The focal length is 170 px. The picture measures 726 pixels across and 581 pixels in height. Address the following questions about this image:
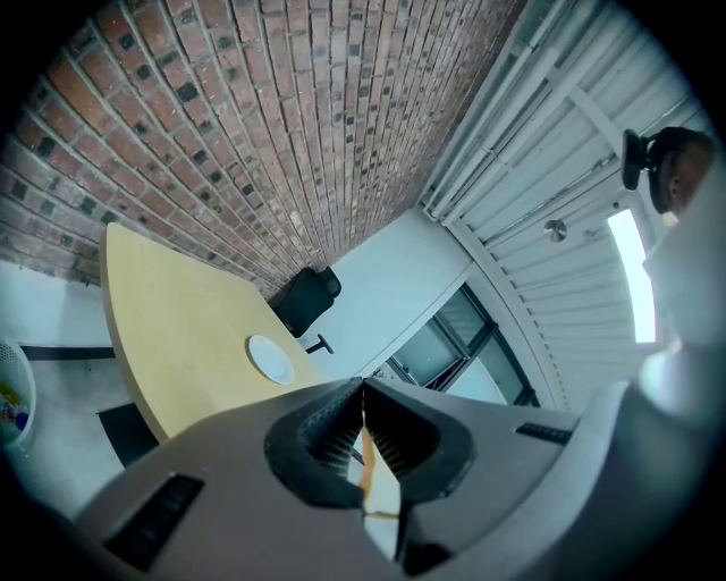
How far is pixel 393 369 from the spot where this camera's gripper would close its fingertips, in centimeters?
225.8

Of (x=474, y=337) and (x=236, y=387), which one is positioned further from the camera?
(x=474, y=337)

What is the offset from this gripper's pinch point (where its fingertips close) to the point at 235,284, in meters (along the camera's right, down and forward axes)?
(-0.465, -0.080, 0.421)

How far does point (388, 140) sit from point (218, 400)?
1195 millimetres

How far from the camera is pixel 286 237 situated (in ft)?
2.995

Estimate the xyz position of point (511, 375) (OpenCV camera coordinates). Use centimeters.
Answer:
(244.0, 138.1, 214.3)

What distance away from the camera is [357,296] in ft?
6.012

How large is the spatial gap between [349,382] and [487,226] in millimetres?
2455

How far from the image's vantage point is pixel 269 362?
0.385 m

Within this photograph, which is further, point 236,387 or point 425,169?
point 425,169

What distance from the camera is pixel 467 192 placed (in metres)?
1.330

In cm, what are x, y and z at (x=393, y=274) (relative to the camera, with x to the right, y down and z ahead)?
(33.8, -20.0, 191.6)

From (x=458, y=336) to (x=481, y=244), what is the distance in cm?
127.3

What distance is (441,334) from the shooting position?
219.4cm

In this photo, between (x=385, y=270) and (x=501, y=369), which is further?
(x=501, y=369)

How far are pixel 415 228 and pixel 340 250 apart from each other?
1050mm

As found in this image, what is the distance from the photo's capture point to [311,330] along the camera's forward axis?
1.722 metres

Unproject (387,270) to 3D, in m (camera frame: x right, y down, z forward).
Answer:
(0.274, -0.238, 1.919)

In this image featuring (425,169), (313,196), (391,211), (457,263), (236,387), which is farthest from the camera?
(457,263)

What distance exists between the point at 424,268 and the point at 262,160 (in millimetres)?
1867

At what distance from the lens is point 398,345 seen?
5.777ft

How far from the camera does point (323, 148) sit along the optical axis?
572 millimetres

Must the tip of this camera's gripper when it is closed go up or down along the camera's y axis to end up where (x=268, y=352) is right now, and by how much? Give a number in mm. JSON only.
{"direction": "down", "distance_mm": 111}

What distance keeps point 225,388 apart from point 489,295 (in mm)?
2694

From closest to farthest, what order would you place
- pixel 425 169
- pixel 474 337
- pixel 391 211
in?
pixel 425 169, pixel 391 211, pixel 474 337

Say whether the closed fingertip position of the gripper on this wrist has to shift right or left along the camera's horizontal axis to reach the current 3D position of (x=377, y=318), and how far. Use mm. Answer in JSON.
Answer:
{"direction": "right", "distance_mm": 140}

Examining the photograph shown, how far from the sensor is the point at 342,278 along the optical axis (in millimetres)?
1857
